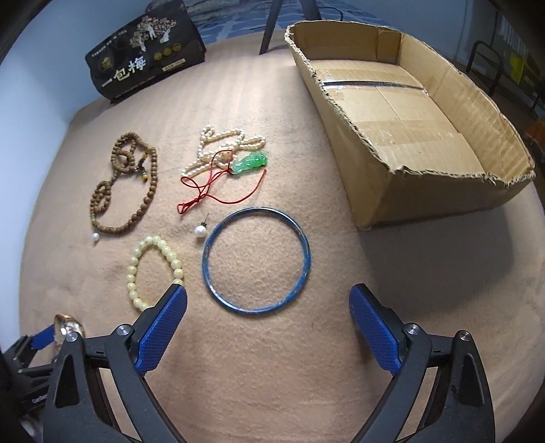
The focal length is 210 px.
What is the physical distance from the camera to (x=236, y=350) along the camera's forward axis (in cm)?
11.0

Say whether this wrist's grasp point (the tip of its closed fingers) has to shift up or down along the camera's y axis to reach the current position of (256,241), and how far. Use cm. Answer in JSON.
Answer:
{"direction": "up", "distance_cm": 2.7}

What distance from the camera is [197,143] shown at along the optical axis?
0.599ft

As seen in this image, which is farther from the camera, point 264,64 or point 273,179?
point 264,64

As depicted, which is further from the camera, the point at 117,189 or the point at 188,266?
the point at 117,189

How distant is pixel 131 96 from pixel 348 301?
0.479 m

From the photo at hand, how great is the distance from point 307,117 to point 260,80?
10.2cm

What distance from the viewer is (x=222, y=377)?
104 millimetres

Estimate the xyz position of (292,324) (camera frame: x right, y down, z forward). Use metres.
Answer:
(0.014, 0.056, 0.112)

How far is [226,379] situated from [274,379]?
0.100 ft

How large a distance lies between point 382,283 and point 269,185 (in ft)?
0.328

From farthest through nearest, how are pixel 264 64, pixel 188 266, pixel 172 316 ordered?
pixel 264 64 > pixel 188 266 > pixel 172 316

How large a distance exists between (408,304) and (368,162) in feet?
0.299

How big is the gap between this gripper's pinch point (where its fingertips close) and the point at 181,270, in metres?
0.061

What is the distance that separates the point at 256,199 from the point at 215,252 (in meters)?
0.046

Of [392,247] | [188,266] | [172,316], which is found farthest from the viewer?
[188,266]

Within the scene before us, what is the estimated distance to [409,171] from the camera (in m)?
0.060

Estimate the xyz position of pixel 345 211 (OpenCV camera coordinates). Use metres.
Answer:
(0.050, -0.010, 0.131)

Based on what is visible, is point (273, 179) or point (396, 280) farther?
point (273, 179)

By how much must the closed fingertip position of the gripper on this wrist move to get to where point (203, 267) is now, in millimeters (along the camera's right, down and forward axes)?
(-44, -10, 3)

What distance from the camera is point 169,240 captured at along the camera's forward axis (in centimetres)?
14.7

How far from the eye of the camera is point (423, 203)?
84 mm

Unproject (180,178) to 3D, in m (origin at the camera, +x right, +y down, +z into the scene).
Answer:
(-0.076, -0.042, 0.168)

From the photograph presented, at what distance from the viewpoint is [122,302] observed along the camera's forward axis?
5.30 inches

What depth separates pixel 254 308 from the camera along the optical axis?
119 mm

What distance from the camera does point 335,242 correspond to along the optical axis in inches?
4.92

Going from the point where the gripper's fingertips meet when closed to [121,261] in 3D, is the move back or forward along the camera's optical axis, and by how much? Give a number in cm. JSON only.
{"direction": "forward", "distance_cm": 1.9}
